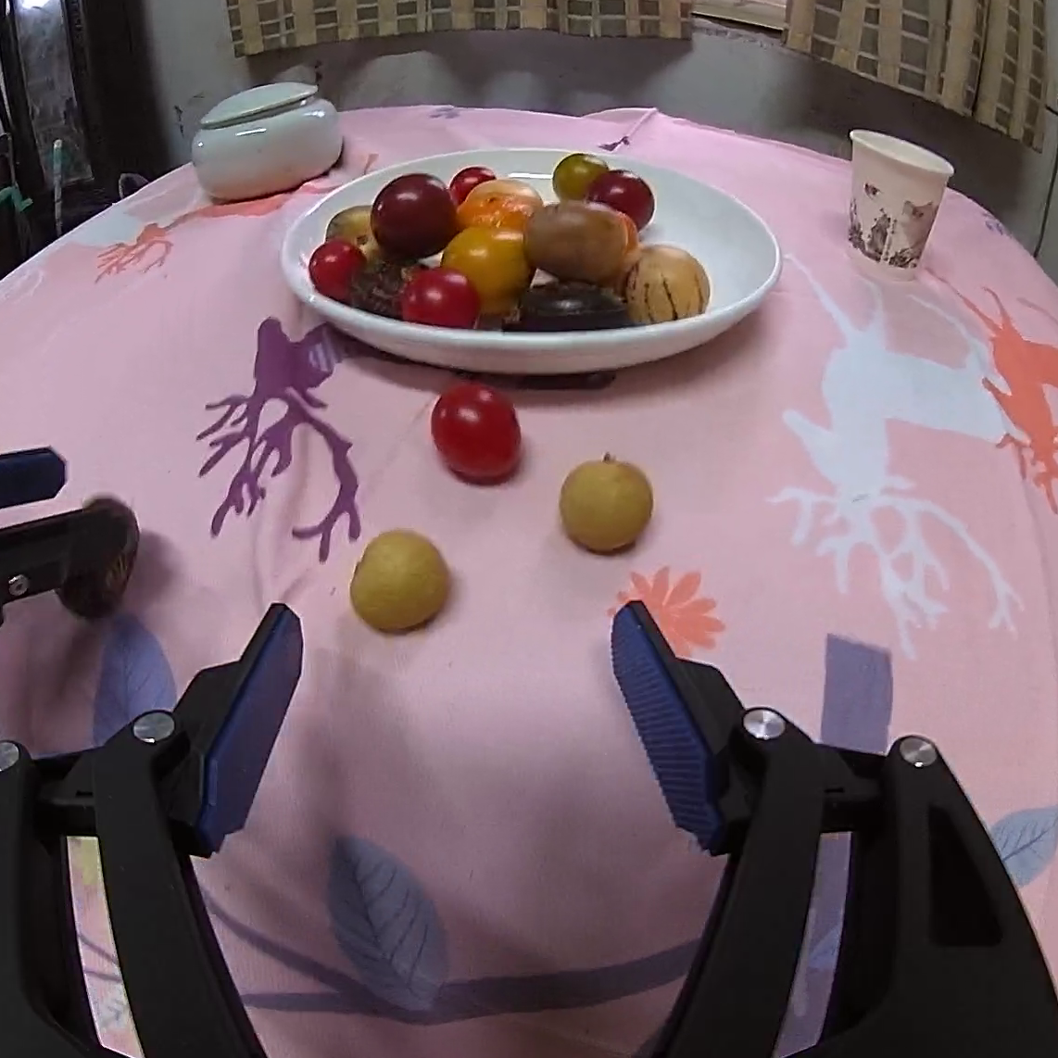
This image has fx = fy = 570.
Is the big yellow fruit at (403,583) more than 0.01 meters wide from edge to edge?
yes
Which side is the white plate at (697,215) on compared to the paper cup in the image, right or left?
left
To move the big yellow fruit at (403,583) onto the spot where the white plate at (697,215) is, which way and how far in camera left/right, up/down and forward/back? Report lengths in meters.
0.155 meters right, then 0.180 meters up, then 0.149 meters forward
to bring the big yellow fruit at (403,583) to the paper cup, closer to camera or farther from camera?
farther
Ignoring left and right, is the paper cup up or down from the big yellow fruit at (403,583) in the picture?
up
